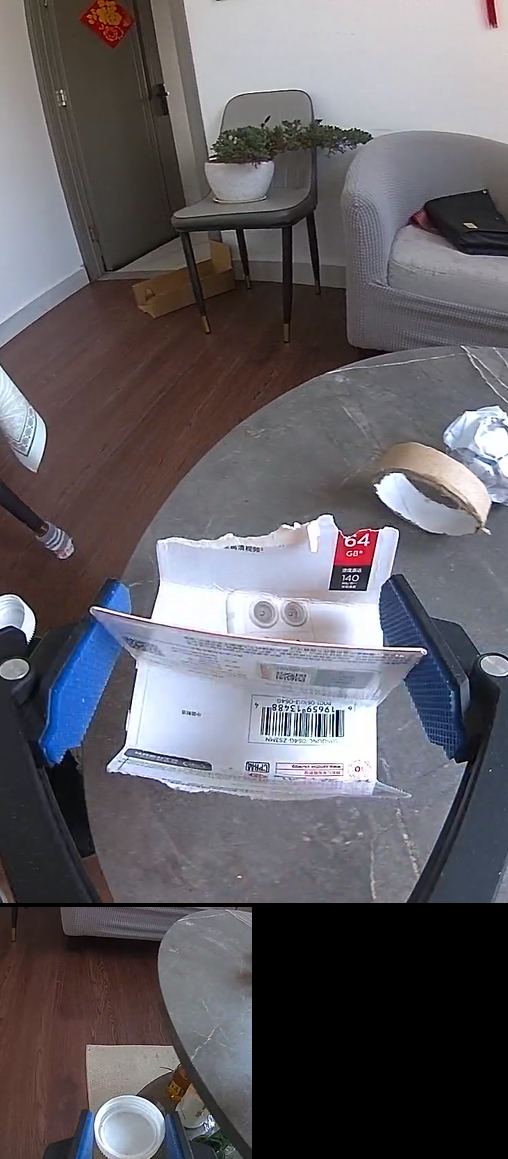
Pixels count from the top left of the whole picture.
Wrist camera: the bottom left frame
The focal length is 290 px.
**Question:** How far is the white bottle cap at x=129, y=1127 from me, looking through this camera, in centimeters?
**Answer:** ~12.4 cm.

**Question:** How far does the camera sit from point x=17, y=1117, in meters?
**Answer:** ~0.651 m.

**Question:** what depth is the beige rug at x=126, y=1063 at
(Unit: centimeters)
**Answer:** ~81.9 cm.

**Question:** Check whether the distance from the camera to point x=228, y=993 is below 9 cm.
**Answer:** No.

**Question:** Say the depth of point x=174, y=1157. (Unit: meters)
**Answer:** ~0.090 m.

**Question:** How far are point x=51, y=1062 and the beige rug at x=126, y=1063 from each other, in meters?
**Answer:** ~0.211 m.

